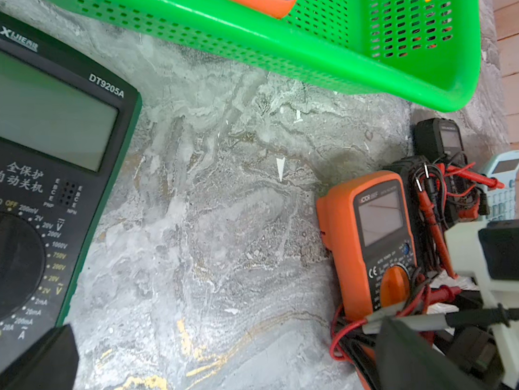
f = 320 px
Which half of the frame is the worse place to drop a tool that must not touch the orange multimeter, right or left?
Right
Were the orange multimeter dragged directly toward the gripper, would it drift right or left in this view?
Left
